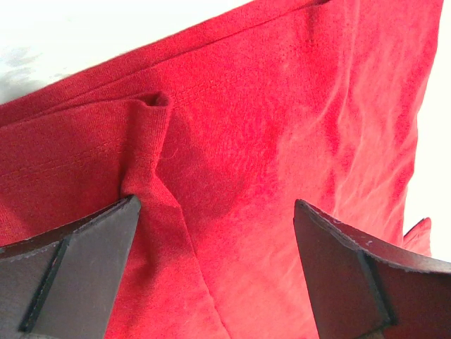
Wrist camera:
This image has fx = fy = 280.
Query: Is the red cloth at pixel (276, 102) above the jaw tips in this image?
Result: Yes.
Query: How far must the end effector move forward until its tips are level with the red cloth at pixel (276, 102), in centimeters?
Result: 6 cm.
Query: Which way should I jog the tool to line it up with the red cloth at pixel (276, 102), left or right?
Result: Right.
